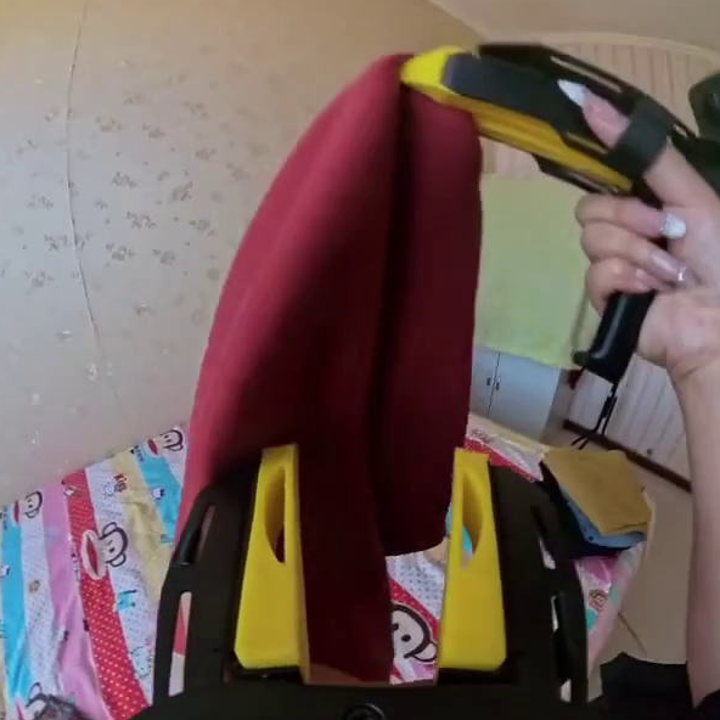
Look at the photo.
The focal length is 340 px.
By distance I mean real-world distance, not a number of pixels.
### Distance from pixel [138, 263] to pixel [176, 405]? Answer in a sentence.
The Euclidean distance from pixel [176, 405] to pixel [138, 263] measures 2.0 ft.

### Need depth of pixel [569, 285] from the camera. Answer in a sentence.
The distance from the camera to pixel [569, 285] is 5.9 ft.

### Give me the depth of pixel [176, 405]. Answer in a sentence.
Relative to the camera, pixel [176, 405] sits at a depth of 4.6 ft.

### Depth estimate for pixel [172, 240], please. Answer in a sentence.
The image puts pixel [172, 240] at a depth of 4.0 ft.

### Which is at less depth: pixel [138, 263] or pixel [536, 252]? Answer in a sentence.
In the comparison between pixel [138, 263] and pixel [536, 252], the closer to the camera is pixel [138, 263].

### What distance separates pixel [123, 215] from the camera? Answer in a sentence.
In this image, the depth of pixel [123, 215] is roughly 3.6 ft.

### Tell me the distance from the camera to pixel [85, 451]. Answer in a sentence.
The estimated depth of pixel [85, 451] from the camera is 3.8 ft.

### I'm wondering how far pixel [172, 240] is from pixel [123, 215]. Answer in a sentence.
The estimated distance from pixel [172, 240] to pixel [123, 215] is 0.7 ft.

